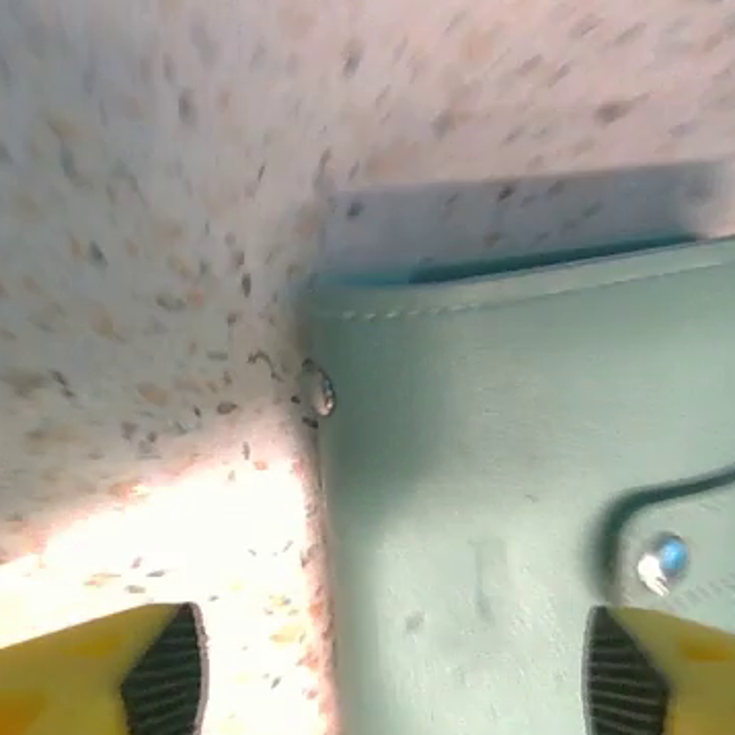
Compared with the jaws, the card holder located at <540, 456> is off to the right.
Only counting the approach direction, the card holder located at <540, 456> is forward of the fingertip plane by three centimetres.
